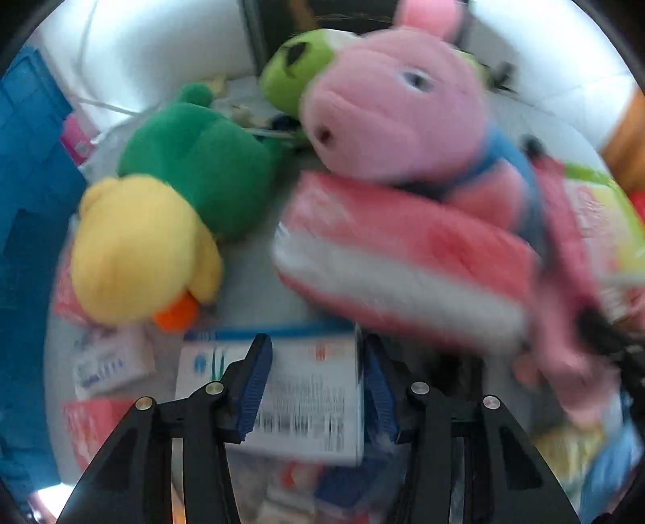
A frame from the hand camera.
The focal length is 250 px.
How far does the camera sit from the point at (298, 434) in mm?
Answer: Around 100 mm.
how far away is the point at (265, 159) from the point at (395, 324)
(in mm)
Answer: Around 135 mm.
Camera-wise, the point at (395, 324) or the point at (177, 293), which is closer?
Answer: The nearer one is the point at (395, 324).
